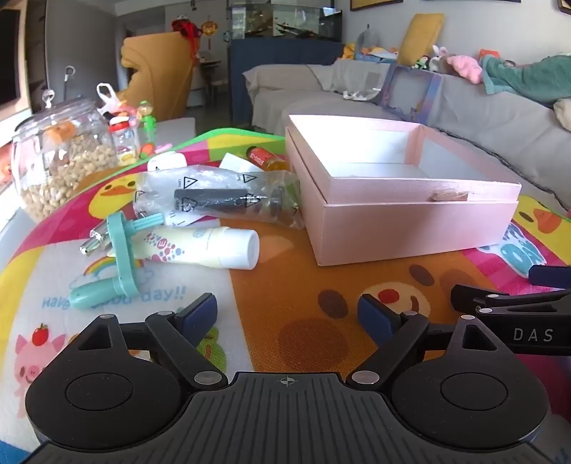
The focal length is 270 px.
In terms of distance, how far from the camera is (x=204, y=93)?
10.848ft

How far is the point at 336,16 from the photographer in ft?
5.812

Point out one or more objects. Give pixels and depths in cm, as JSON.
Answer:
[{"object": "grey sofa", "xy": [464, 118], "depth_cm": 83.8}, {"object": "small orange bottle", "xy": [266, 159], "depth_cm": 29.3}, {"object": "white-capped tube", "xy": [211, 246], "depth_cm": 17.2}, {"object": "black cylinder", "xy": [214, 200], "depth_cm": 19.5}, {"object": "open pink box", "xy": [410, 221], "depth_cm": 17.6}]

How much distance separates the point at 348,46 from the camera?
1.793 meters

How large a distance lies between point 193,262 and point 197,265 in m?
0.014

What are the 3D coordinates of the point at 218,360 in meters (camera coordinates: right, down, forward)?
(-0.037, 0.067, 0.130)

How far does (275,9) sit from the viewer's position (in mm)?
1717

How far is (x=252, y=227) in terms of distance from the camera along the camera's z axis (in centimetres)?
23.1

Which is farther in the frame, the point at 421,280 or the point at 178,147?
the point at 178,147

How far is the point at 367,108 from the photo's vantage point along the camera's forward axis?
1.170 m

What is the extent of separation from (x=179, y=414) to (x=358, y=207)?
0.148m

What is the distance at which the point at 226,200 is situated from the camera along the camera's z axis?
0.198 m

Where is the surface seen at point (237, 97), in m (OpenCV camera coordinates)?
(-0.402, -1.123, 1.948)

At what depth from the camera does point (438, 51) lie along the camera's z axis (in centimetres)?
93.1

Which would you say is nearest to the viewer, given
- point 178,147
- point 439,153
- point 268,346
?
point 268,346

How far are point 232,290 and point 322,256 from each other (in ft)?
0.216

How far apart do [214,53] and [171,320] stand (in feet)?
15.485

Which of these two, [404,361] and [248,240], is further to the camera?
[248,240]
